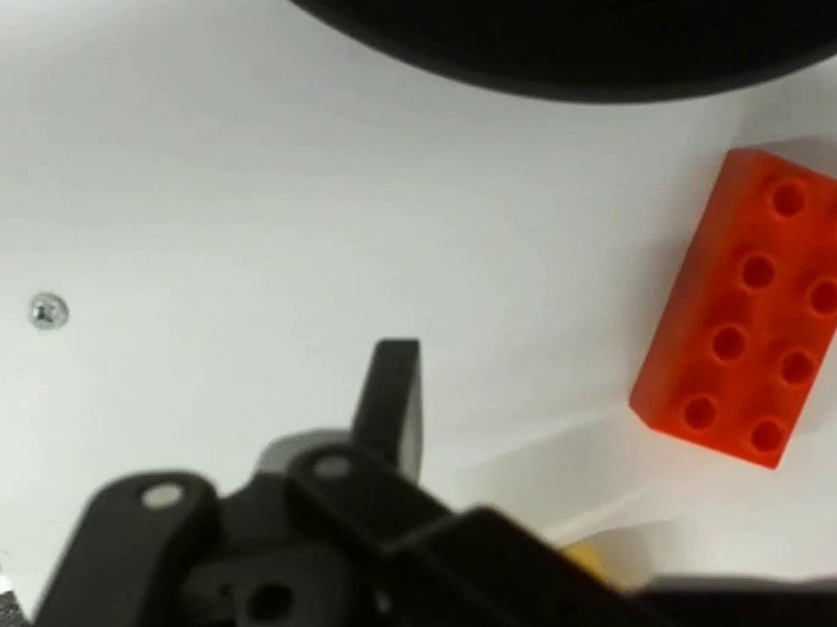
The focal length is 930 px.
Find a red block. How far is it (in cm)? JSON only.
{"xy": [786, 230], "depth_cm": 19.5}
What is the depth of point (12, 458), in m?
0.21
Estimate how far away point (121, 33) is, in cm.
19.2
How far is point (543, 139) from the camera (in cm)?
20.6
